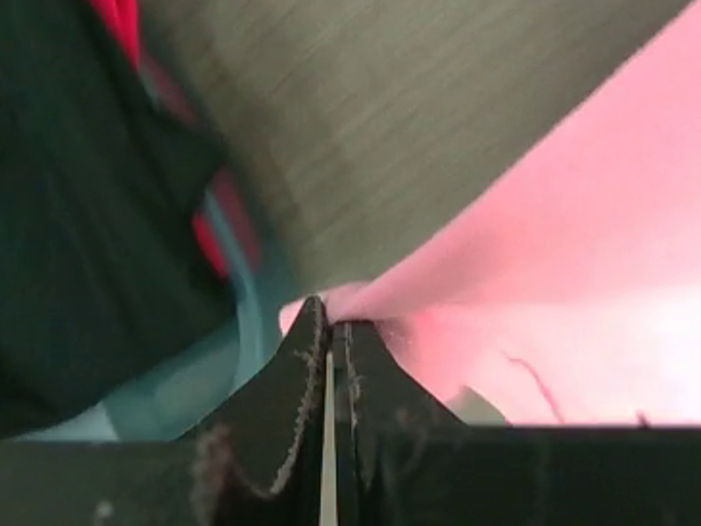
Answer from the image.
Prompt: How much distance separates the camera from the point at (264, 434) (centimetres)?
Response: About 8.5 cm

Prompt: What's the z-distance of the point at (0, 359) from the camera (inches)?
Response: About 16.9 in

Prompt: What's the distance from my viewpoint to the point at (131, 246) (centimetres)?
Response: About 30.3 cm

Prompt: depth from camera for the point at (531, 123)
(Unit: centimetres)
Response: About 30.6 cm

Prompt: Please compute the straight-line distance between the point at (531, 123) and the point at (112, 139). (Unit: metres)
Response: About 0.167 m

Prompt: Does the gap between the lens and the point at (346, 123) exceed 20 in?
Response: No

